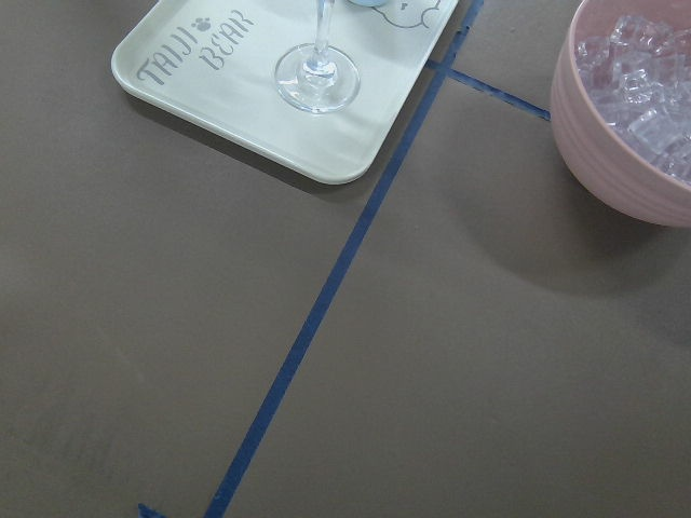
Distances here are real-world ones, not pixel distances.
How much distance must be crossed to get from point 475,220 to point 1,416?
341 millimetres

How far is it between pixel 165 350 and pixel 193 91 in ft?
0.681

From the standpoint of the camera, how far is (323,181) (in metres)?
0.376

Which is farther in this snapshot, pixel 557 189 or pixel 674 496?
pixel 557 189

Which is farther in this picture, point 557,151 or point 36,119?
point 557,151

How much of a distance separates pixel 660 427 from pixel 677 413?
1.8cm

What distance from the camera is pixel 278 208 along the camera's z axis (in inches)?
14.59

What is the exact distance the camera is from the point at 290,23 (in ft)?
1.436

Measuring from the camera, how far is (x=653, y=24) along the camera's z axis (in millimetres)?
396

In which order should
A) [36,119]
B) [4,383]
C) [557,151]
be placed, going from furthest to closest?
[557,151], [36,119], [4,383]

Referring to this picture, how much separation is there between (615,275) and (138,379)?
34.6cm

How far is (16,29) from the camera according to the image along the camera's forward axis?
1.332ft

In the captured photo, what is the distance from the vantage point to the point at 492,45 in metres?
0.454

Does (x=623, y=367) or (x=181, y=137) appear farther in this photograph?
(x=181, y=137)

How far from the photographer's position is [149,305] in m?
0.334

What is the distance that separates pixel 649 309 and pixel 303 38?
0.352 m

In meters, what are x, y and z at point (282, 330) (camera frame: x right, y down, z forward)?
(-0.043, 0.046, 0.337)

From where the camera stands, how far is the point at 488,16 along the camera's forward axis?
1.534 ft

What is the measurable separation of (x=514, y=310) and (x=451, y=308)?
1.81 inches

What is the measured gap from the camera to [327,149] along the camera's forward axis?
0.393 meters

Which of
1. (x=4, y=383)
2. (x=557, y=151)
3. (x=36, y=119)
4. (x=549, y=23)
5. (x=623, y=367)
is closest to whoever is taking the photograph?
(x=4, y=383)

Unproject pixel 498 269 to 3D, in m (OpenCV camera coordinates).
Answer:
(0.112, 0.005, 0.371)

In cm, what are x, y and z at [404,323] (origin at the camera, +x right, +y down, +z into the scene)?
(4.0, 4.2, 34.8)
